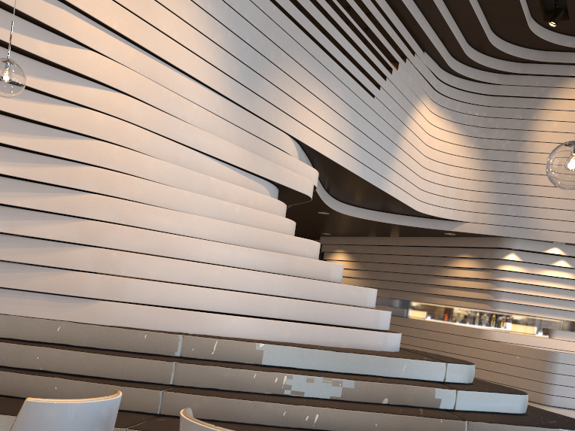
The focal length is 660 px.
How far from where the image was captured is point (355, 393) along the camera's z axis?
15.8ft

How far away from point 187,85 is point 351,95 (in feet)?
10.7

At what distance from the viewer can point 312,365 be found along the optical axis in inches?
194

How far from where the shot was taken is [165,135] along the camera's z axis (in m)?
5.11

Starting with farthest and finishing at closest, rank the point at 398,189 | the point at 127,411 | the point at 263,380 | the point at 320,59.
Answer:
the point at 398,189 → the point at 320,59 → the point at 263,380 → the point at 127,411

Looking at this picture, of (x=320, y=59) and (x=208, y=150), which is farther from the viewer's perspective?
(x=320, y=59)

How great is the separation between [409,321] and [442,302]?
37.8 inches

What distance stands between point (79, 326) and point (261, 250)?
1.59 metres

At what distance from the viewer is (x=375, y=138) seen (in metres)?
9.05

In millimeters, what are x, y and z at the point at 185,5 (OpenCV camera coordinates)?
(-775, -1571, 5267)

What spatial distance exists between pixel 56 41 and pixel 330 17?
4.01 metres

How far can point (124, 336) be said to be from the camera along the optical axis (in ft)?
14.9

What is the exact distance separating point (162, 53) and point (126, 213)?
124cm

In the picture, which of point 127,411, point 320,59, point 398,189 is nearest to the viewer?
point 127,411

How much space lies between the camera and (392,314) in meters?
14.0

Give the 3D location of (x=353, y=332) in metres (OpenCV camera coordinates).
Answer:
(0.54, 0.96, 5.41)

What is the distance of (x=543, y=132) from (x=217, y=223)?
7932 millimetres

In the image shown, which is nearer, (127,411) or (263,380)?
(127,411)

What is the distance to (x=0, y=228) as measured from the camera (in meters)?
4.29

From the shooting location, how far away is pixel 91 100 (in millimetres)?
4510

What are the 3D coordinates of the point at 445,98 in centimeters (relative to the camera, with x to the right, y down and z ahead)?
(261, -190, 1144)

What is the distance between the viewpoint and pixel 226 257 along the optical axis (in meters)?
5.17
